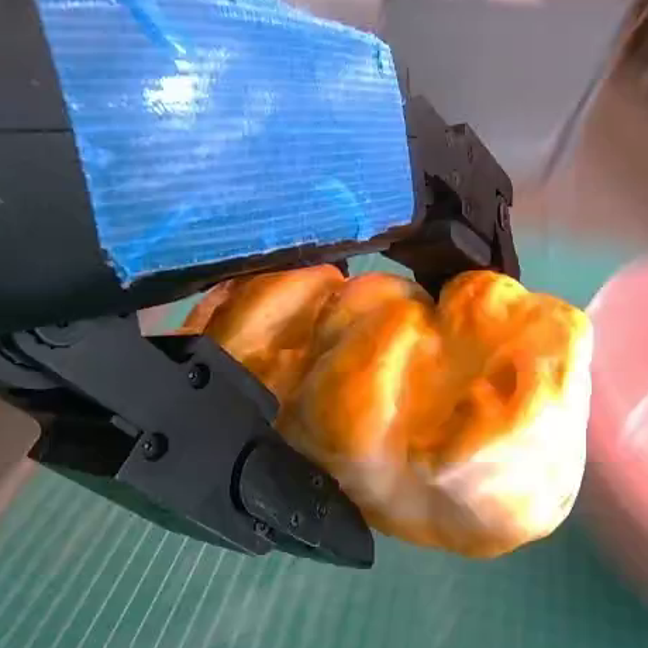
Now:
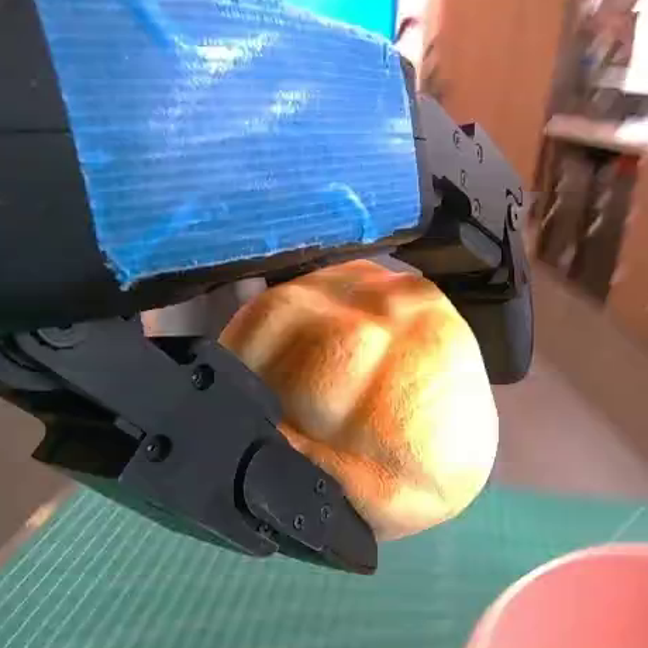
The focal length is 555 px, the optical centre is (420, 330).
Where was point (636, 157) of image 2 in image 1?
out of view
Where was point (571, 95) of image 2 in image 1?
out of view
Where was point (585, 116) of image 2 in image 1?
out of view
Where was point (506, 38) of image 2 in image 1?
out of view
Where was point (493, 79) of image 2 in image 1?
out of view
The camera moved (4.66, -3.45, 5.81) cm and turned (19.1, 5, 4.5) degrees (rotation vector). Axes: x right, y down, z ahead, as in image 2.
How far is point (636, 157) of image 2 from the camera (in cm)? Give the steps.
Match in image 1: out of view, so can't triangulate
Depth ~ 258.9 cm
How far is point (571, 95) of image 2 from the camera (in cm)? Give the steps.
Match in image 1: out of view, so can't triangulate
Depth ~ 312.2 cm
